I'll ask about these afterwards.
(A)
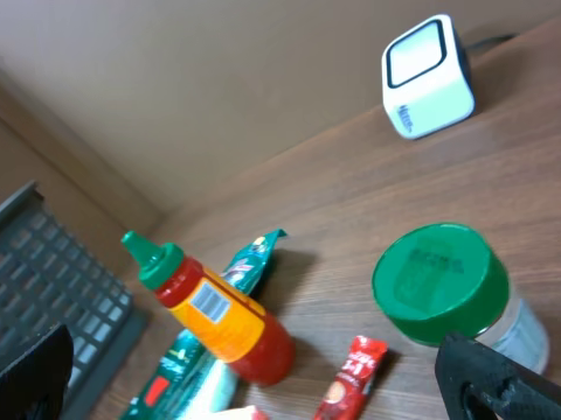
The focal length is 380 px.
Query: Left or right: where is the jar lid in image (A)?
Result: right
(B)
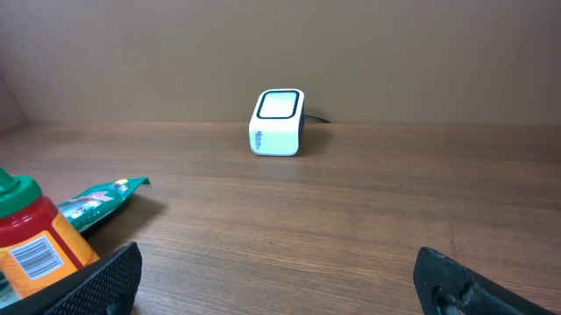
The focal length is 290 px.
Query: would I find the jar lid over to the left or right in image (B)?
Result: left
